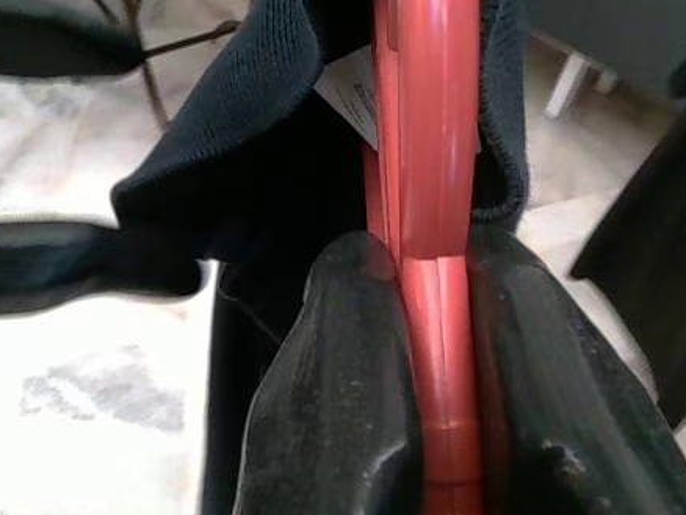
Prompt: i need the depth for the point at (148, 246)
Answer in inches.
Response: 6.3 in

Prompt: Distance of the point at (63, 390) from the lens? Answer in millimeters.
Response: 903 mm

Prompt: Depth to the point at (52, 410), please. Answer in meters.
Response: 0.877 m

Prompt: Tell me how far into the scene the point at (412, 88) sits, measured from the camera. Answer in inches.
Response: 2.7 in

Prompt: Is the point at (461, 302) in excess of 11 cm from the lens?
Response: No

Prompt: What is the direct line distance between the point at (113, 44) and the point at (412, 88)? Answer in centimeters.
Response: 14.7 cm

